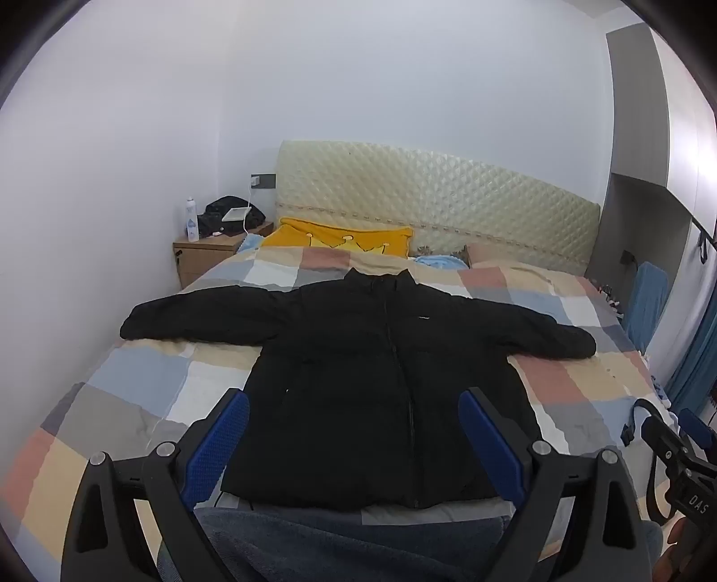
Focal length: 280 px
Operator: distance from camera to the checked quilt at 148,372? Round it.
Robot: 0.48 metres
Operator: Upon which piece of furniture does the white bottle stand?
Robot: The white bottle stands on the wooden nightstand.
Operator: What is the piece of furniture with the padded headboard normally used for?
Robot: It is normally used for sleeping and resting.
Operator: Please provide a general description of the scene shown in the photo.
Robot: The photo shows a bedroom with pale walls, in which a garment has been spread out flat with its sleeves extended. Furniture and various household items are visible in the background. Gripper jaws with blue pads appear in the foreground.
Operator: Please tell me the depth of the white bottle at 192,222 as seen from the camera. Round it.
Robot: 1.12 metres
